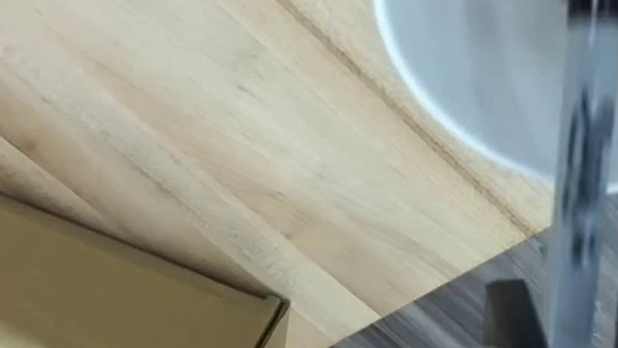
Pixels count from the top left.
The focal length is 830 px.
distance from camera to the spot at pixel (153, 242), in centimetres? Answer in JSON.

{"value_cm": 46.8}

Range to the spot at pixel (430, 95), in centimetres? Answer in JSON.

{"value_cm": 18.3}

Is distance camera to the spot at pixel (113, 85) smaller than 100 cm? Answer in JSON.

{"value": true}

